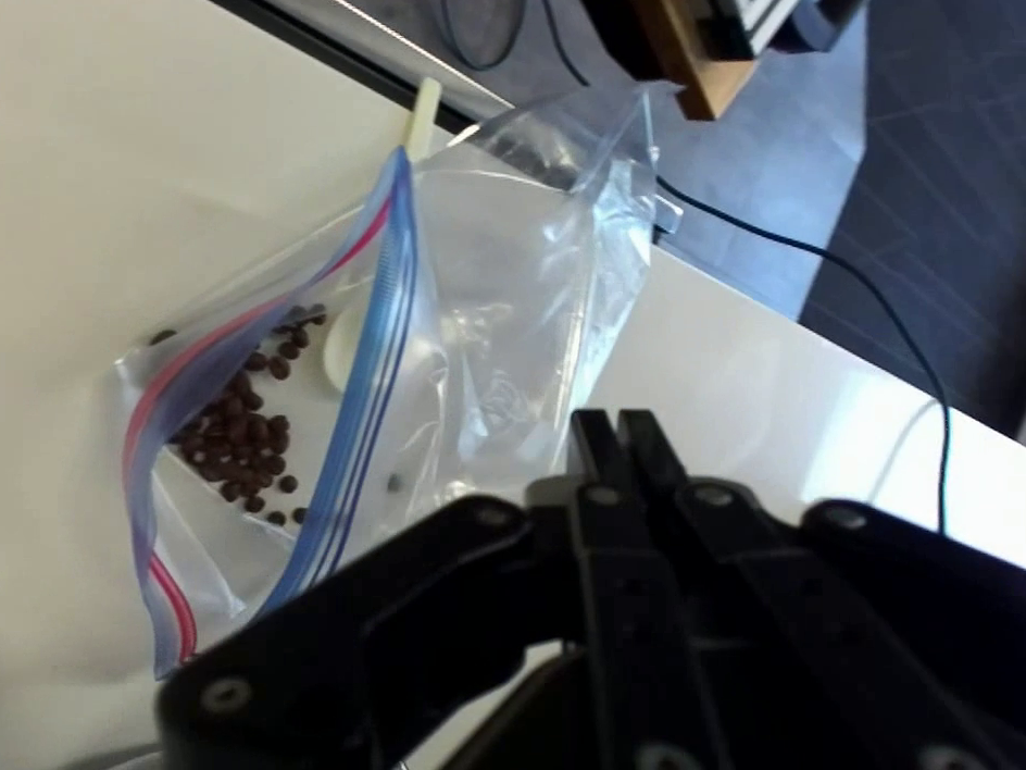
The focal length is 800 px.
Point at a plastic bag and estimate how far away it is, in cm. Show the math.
Pixel: (488, 255)
Opposite edges: (124, 490), (651, 227)
Apparent span = √((651 - 124)² + (490 - 227)²) = 589 px
Physical span ≈ 24.7 cm
Distance = focal length · physical span / apparent span = 800 · 24.7 / 589 = 33.5 cm
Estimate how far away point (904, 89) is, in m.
2.351
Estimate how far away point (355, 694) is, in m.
0.087
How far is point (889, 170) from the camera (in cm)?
244.2
